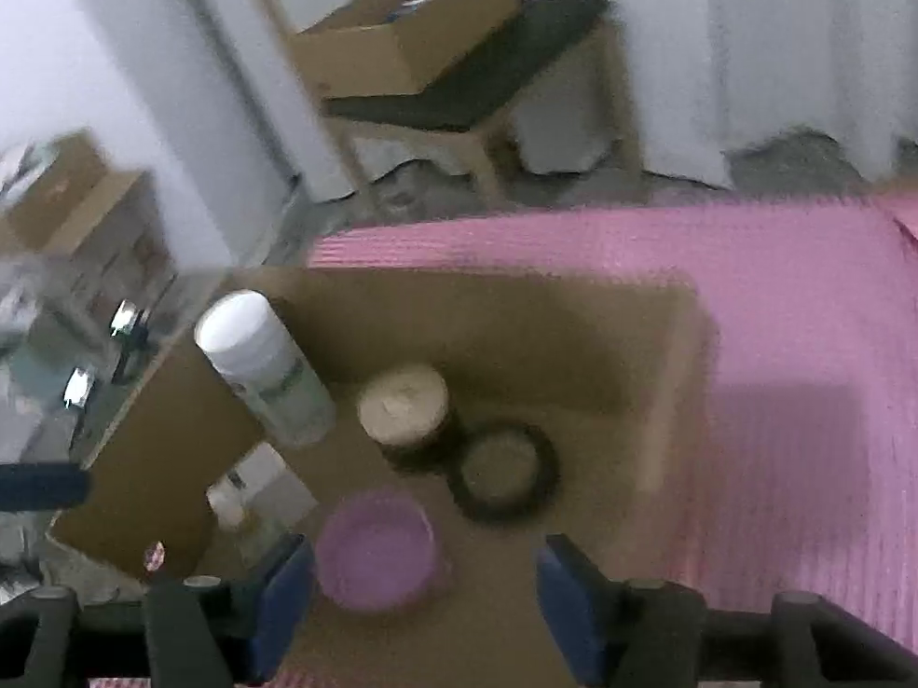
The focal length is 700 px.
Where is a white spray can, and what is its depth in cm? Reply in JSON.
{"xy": [264, 364], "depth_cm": 43.0}
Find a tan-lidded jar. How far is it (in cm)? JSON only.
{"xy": [408, 410], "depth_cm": 42.4}
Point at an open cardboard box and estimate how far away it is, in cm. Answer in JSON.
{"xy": [678, 368], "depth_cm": 29.5}
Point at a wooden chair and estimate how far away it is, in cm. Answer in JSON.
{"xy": [524, 54], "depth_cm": 95.7}
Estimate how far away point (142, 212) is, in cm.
151.3
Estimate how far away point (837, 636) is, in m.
0.07
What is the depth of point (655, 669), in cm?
7.1
